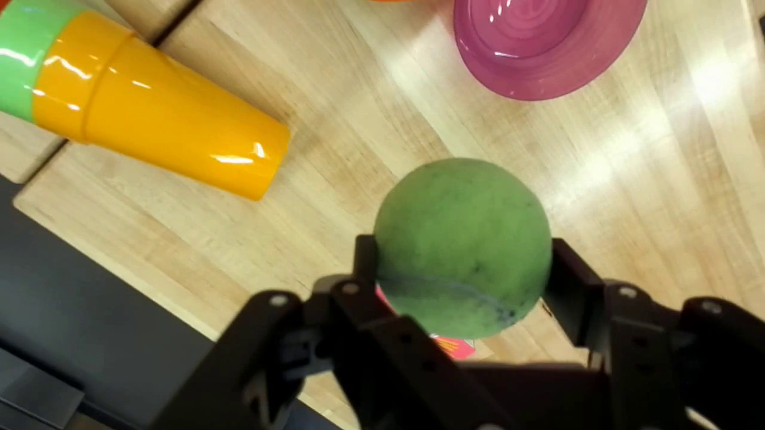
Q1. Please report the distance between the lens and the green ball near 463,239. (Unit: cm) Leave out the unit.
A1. 14.3

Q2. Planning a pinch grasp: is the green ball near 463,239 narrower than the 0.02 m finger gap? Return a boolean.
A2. false

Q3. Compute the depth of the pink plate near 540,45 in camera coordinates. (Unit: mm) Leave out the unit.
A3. 324

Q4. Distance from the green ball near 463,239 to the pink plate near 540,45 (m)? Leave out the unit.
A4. 0.243

